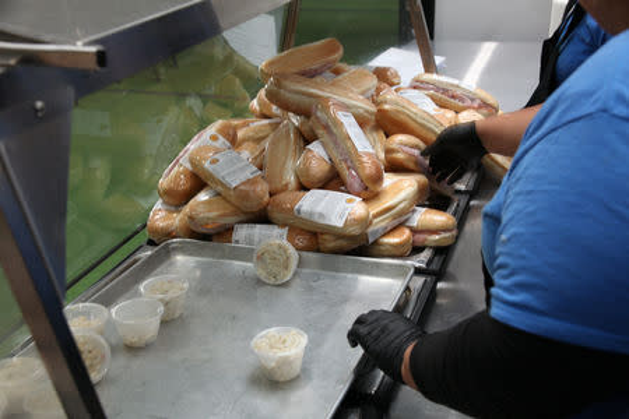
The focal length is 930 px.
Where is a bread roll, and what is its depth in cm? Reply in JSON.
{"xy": [322, 211], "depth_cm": 152.3}
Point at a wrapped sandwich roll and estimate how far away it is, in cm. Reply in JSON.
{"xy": [311, 95], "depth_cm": 166.4}
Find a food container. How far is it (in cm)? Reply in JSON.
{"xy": [280, 352], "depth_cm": 128.1}
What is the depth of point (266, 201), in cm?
157.8
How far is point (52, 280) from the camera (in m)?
1.029
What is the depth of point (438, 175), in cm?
175.3
